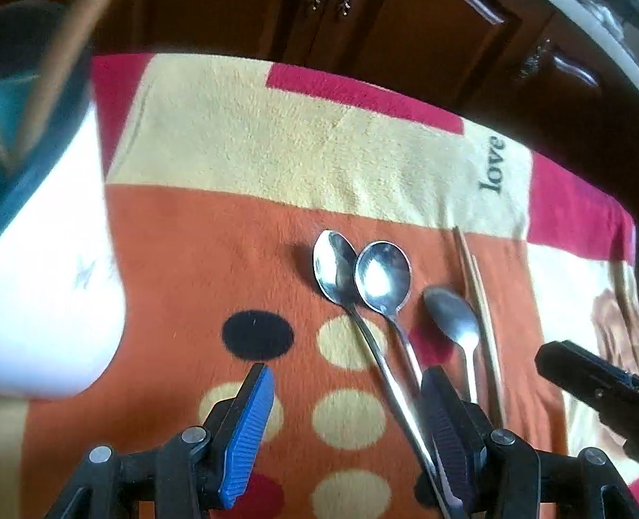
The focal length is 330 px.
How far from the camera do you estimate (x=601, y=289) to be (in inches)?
10.76

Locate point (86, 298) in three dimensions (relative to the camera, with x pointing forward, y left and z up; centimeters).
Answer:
(9.5, 8.2, -1.1)

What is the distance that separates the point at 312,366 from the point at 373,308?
0.165ft

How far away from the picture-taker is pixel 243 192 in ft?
0.68

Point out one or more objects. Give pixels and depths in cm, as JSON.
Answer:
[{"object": "blanket", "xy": [243, 157], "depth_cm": 21.1}]

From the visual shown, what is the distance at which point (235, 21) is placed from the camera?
47.7 centimetres

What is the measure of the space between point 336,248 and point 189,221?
90 mm

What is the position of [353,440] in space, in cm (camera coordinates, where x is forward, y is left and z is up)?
(14.5, -1.6, -8.9)

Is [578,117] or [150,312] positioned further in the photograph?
[578,117]

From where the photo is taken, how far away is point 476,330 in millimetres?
191

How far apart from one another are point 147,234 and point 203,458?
5.75 inches

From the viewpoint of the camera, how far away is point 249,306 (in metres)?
0.17

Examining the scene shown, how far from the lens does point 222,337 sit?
159 mm

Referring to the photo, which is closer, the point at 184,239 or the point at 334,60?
the point at 184,239

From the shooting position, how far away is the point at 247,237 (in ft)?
0.64

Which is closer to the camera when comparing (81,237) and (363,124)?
(81,237)

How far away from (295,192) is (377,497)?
18.8 cm

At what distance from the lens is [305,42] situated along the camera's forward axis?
525 mm
